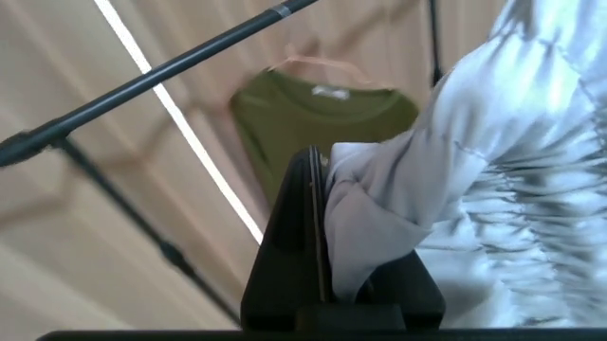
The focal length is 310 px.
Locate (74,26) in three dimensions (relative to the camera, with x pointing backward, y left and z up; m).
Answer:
(-0.519, 0.381, 0.242)

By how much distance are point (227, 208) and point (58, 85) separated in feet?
1.456

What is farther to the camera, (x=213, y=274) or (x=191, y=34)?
(x=213, y=274)

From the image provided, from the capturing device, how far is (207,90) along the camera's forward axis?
26.38 inches

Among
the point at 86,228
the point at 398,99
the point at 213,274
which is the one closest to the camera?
the point at 398,99

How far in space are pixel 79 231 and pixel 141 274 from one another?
0.205 metres

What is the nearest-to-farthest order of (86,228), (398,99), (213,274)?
(398,99)
(86,228)
(213,274)

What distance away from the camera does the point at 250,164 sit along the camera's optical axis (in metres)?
0.810

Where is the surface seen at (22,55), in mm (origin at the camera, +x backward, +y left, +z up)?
(-504, 455, 188)

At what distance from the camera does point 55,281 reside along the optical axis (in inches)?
26.35

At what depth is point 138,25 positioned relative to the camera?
1.819 ft

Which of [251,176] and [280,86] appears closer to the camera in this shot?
[280,86]

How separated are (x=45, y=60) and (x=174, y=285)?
0.638 meters

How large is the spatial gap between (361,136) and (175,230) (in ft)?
1.758

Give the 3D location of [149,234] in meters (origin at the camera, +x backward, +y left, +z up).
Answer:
(-0.545, 0.266, -0.115)

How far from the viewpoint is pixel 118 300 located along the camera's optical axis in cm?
78.4

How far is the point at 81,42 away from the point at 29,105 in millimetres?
139

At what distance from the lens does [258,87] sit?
0.623m

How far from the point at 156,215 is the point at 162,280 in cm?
22.8

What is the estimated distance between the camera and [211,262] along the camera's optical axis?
0.916m

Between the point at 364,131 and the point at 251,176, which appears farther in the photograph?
the point at 251,176

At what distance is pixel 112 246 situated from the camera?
28.72 inches

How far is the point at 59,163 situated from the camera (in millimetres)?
599
